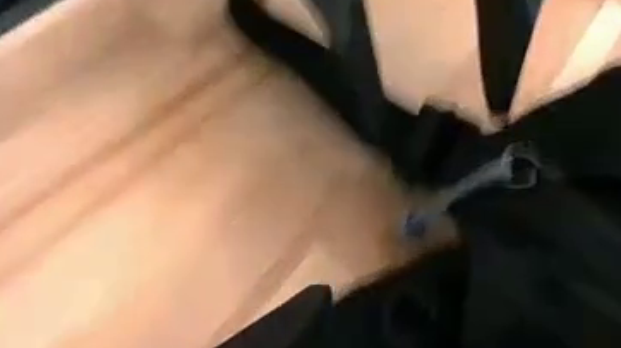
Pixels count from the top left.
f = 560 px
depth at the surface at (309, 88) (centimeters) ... 24
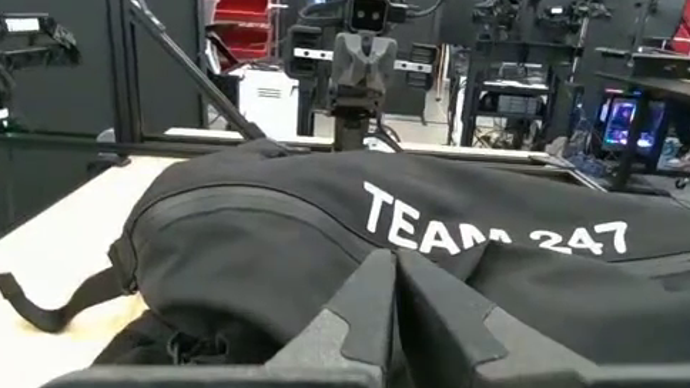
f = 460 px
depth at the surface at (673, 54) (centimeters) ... 331
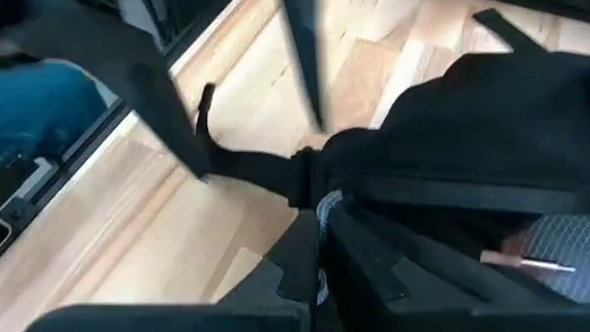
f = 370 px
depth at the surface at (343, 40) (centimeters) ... 35
